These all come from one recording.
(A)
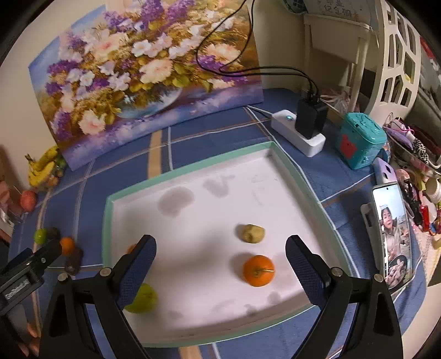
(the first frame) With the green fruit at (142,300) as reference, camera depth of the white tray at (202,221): farther.
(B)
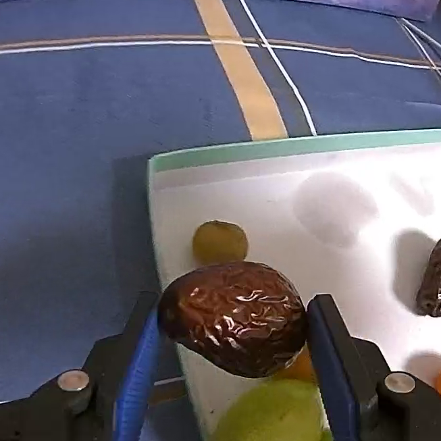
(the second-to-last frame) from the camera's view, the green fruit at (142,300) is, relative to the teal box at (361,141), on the left.
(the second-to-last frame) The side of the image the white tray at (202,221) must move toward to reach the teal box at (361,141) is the right.
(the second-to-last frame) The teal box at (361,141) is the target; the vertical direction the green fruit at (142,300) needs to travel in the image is up.
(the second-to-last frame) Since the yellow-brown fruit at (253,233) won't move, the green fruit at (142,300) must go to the right in the image to meet it.
